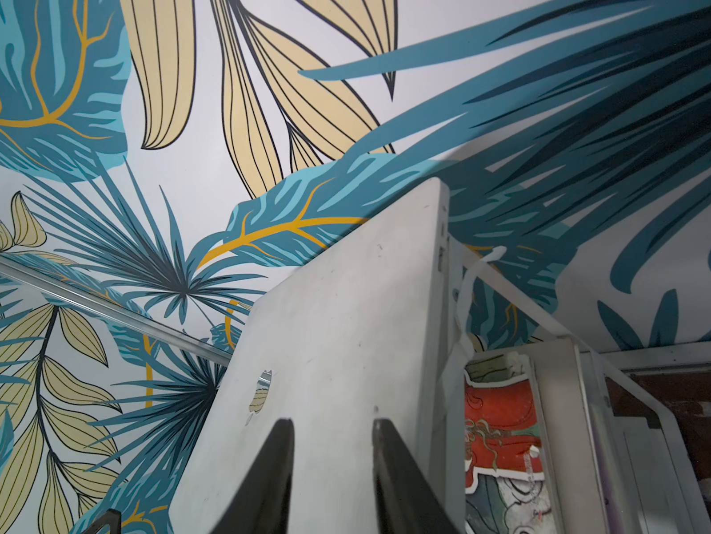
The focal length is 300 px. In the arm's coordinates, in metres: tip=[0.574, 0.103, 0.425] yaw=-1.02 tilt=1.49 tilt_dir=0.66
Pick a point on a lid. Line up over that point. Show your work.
Lid: at (340, 347)
Going straight down, the gripper lands at: (442, 483)
Offset right in the image ≈ -0.020 m
Offset up in the image ≈ 0.058 m
Image right, in the arm's axes = (cos(yaw), sin(yaw)) = (cos(-1.02), sin(-1.02)) = (0.523, -0.852)
Image up, in the arm's axes = (-sin(yaw), cos(yaw)) = (0.852, 0.523)
Move = offset right × image right + offset up × image up = -0.020 × (0.523, -0.852) + 0.058 × (0.852, 0.523) = (0.039, 0.047) m
Goal = tip + move = (0.574, 0.103) + (0.039, 0.047) = (0.613, 0.150) m
Length of the move = √(0.039² + 0.047²) = 0.061 m
Lined up before moving (within 0.02 m)? 0.061 ≥ 0.02, so no
